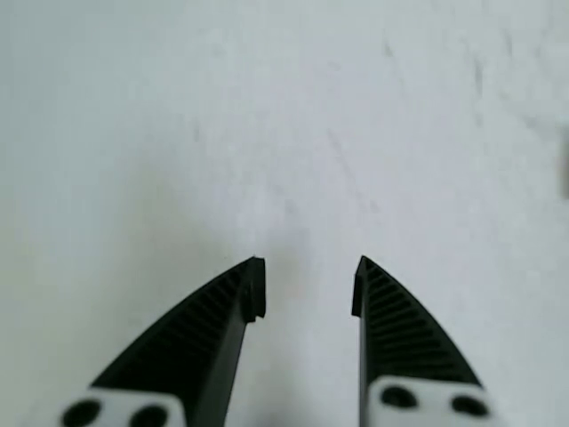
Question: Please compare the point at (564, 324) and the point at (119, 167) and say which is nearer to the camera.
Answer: point at (564, 324)

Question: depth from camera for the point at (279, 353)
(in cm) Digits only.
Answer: 18.3

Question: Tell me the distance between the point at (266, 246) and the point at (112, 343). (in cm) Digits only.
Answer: 9.5

